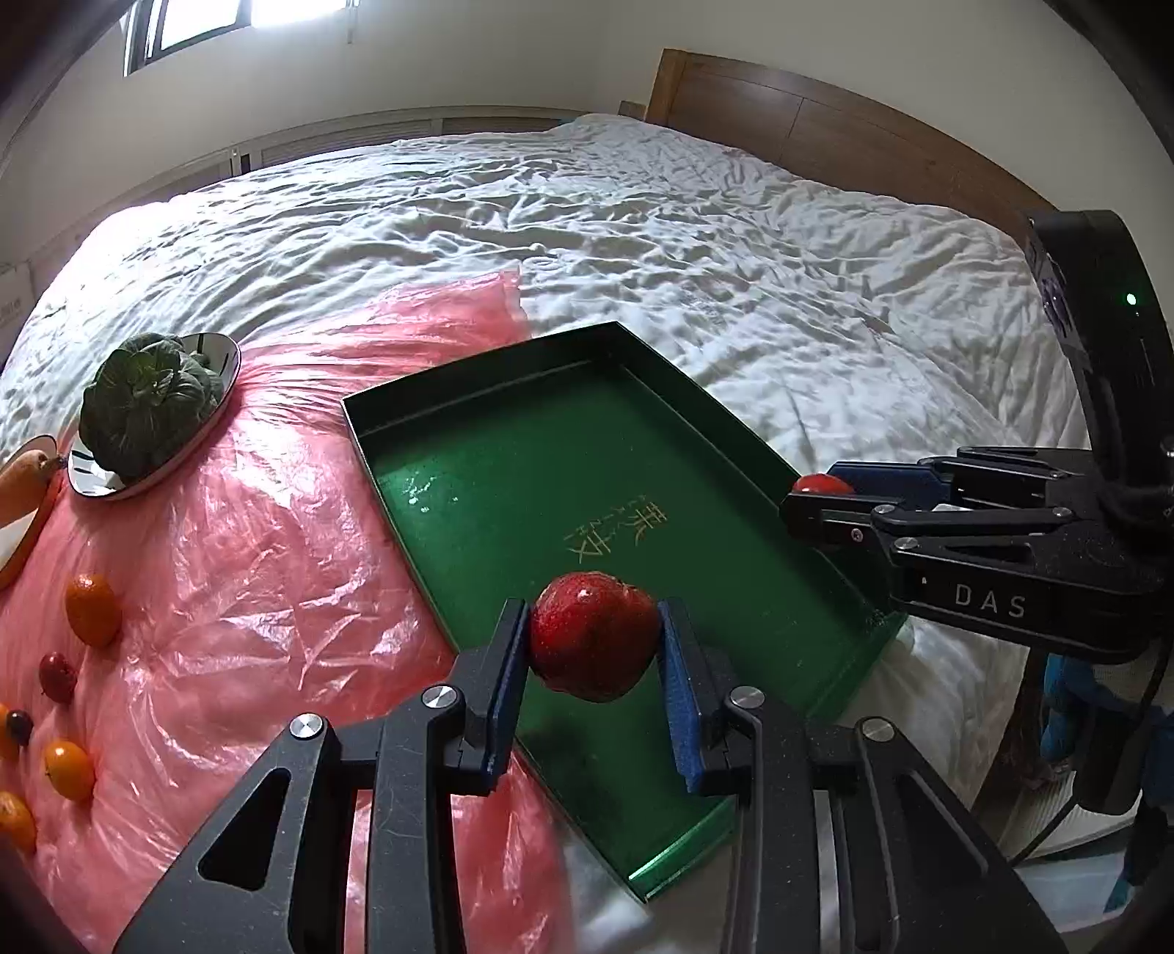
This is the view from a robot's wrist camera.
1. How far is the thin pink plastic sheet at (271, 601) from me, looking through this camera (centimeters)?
17.1
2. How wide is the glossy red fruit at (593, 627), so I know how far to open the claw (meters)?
0.032
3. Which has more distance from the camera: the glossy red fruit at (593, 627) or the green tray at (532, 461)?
green tray
